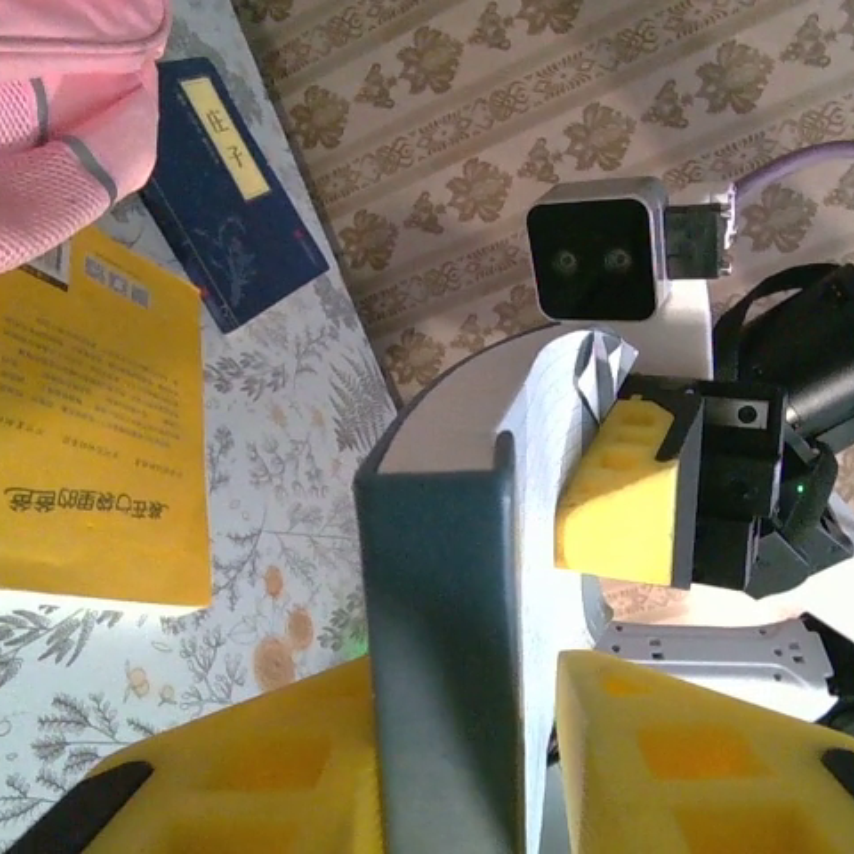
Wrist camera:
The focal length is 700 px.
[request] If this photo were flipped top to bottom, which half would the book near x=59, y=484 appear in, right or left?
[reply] Left.
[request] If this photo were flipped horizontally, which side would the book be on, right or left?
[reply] Right.
